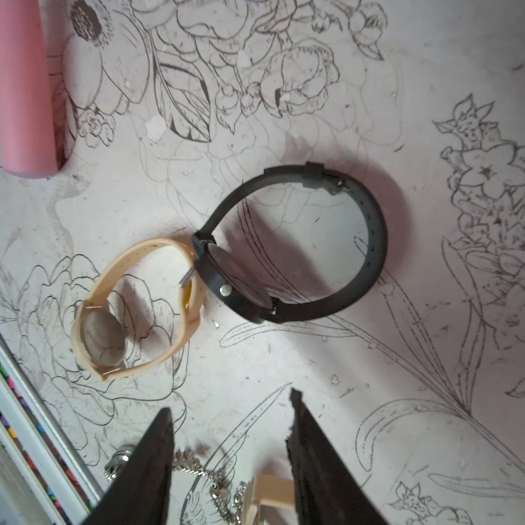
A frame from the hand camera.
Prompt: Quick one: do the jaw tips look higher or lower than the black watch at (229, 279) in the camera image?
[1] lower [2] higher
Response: [1] lower

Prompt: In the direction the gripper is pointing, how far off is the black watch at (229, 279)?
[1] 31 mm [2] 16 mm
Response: [1] 31 mm

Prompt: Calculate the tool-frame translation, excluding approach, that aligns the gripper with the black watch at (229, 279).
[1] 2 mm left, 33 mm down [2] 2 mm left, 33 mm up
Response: [2] 2 mm left, 33 mm up

